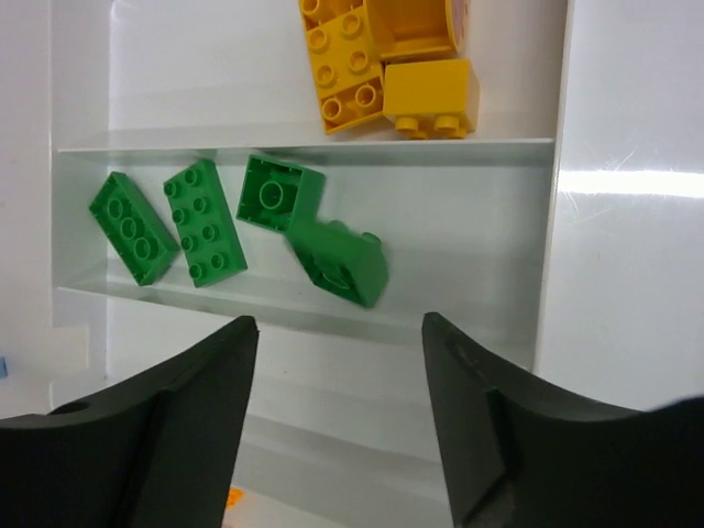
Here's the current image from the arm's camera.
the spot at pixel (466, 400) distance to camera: 9.6 cm
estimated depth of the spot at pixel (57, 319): 25.3 cm
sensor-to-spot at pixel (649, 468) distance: 4.2 cm
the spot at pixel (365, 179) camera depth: 20.5 cm
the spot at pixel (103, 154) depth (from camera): 23.9 cm
